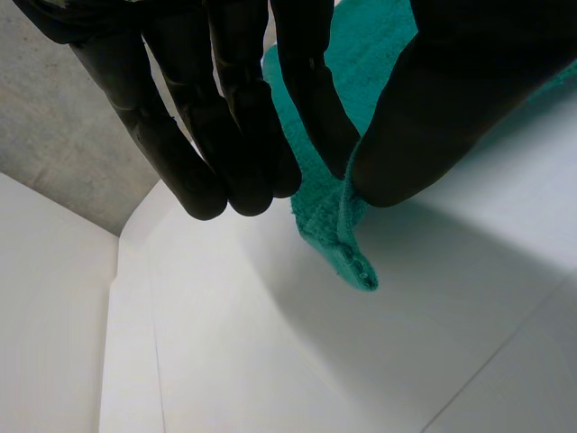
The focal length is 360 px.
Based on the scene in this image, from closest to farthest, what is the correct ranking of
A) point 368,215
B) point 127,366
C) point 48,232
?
point 368,215 → point 127,366 → point 48,232

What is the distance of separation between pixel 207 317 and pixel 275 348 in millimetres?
79

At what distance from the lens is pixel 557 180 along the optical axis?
0.427 feet

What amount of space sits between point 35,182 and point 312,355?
535 mm

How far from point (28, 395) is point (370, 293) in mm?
273

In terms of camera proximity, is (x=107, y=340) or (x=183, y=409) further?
(x=107, y=340)

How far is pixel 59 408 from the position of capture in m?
0.271

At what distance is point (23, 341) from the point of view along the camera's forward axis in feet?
0.977

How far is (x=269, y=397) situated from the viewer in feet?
0.560

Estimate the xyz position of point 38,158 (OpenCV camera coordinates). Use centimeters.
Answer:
(-36.3, -8.9, 50.7)

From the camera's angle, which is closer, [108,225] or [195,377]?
[195,377]

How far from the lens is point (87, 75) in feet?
1.619

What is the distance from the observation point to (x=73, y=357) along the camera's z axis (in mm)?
317

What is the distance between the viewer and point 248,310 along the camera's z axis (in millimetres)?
218

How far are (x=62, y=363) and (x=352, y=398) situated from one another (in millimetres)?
281

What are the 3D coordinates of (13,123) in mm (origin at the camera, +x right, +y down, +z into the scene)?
(-377, -132, 480)

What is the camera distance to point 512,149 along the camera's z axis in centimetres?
15.0

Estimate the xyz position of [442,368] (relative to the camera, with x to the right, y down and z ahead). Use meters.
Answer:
(0.054, 0.052, 0.124)

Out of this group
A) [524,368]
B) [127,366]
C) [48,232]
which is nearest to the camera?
[524,368]

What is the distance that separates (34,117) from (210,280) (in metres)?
0.412

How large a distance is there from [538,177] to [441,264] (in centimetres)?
5.0

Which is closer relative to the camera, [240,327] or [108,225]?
[240,327]

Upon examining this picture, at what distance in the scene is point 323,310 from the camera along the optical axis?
176 mm
